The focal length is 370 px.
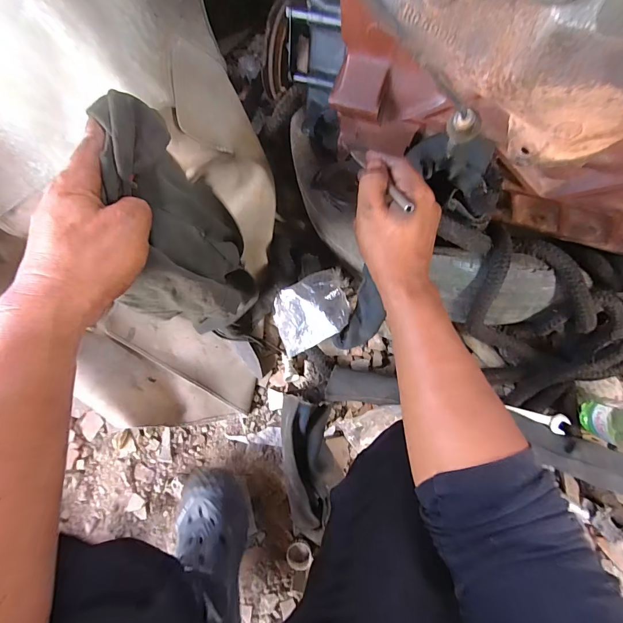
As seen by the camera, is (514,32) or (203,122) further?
(203,122)

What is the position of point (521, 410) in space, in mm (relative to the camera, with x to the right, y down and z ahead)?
(355, 167, 624)

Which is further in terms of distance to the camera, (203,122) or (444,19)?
(203,122)

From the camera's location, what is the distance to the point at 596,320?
559 millimetres

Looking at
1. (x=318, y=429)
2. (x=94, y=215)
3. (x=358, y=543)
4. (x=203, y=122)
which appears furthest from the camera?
(x=318, y=429)

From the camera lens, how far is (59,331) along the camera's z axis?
0.20m

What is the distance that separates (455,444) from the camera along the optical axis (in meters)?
0.28

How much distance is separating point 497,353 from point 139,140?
0.61 meters

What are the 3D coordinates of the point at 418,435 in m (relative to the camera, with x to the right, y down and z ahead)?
(0.086, 0.101, 0.300)

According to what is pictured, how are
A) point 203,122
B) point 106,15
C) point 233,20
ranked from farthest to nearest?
point 233,20 > point 203,122 > point 106,15

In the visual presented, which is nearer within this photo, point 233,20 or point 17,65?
point 17,65

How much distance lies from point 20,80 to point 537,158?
1.742 feet

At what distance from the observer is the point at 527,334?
0.64 m

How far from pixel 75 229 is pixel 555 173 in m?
0.52

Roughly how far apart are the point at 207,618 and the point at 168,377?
0.36m

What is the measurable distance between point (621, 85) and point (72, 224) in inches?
12.90

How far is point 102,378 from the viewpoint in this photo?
0.63 metres

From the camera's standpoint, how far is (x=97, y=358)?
64.5 cm

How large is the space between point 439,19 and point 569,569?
1.166 ft

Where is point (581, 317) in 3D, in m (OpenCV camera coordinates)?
(0.394, 0.009, 0.539)

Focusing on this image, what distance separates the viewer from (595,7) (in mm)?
178

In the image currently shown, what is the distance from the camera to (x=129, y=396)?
627 millimetres

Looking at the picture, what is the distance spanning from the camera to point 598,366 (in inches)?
22.03
